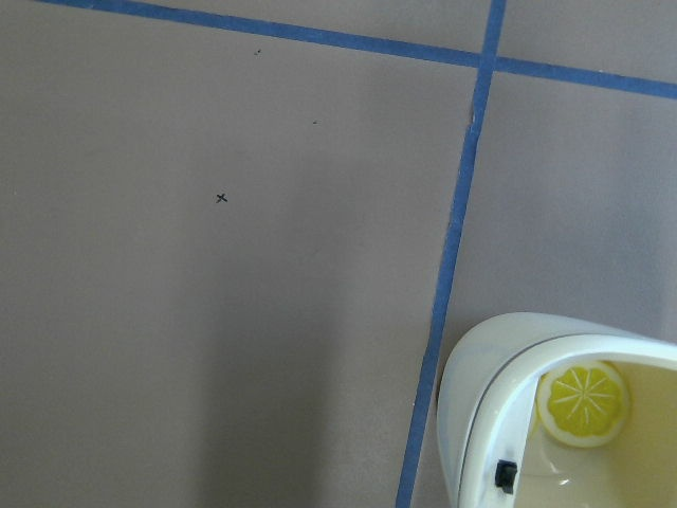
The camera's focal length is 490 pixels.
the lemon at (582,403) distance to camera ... 324 millimetres.
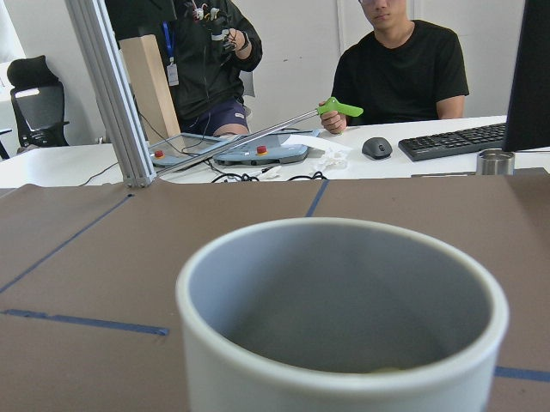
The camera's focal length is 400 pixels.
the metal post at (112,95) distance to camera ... 750 millimetres.
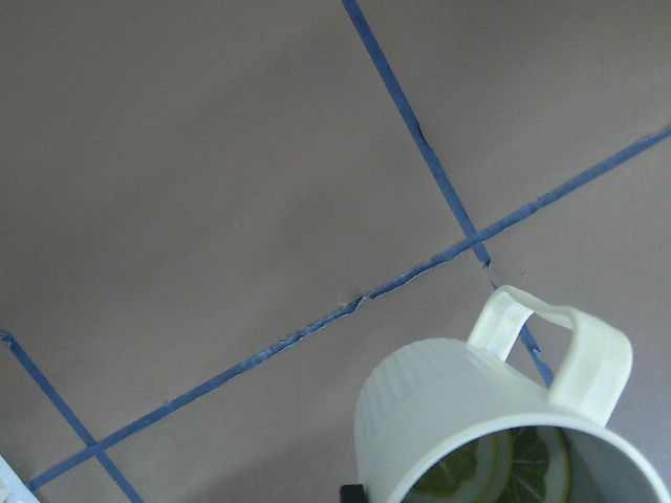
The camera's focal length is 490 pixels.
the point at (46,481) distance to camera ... 455 millimetres.
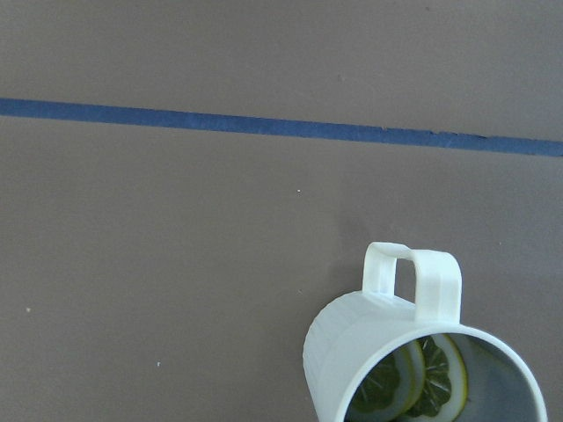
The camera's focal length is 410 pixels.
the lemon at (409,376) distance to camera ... 205 millimetres.
